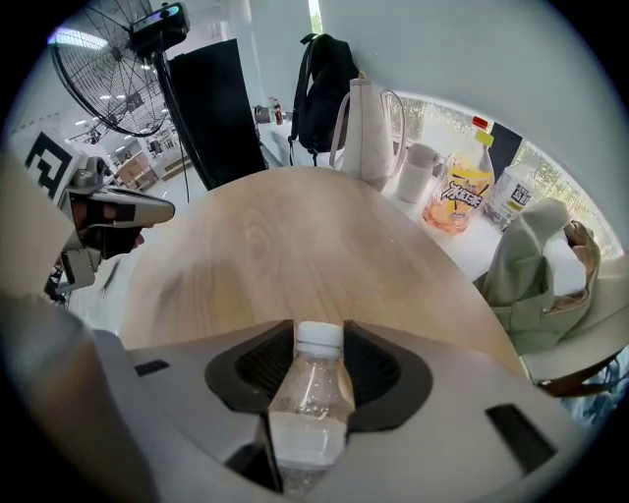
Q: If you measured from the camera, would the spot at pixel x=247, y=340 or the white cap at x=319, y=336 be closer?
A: spot at pixel x=247, y=340
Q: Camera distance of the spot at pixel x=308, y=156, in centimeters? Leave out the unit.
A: 58.3
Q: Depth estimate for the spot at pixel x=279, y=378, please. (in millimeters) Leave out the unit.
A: 77
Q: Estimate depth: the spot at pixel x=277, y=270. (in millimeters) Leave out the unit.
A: 161
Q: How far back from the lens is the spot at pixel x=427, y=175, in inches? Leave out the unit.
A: 10.0
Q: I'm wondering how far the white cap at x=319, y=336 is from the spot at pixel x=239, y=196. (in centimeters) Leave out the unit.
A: 28.5
